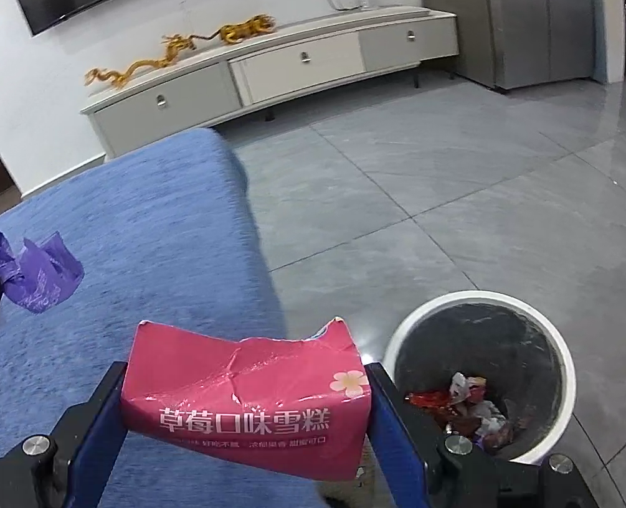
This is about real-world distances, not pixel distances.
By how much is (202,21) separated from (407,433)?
1832 millimetres

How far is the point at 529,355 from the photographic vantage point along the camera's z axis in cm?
43.8

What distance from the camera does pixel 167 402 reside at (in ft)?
0.305

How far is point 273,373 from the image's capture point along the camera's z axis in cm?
10.6

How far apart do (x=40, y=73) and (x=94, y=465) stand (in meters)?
1.905

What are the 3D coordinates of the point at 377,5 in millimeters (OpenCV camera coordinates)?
(393, -1288, 1680)

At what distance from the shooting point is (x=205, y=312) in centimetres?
25.4

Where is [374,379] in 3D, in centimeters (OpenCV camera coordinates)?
(1.9, 3.6, 10.7)

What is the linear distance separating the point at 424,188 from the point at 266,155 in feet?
2.079

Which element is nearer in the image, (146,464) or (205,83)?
(146,464)

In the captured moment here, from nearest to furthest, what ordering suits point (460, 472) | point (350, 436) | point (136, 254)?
point (460, 472), point (350, 436), point (136, 254)

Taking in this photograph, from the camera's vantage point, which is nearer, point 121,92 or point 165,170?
point 165,170

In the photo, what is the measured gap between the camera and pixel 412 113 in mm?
1545

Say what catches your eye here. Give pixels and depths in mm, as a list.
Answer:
- blue rug (154, 223): 354 mm
- pink carton (247, 391): 99 mm
- white bin (483, 368): 527 mm

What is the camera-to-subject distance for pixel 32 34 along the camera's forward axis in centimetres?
111.3

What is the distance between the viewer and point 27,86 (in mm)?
1287

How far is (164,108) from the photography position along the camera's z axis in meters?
1.390

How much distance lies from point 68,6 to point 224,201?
5.151ft
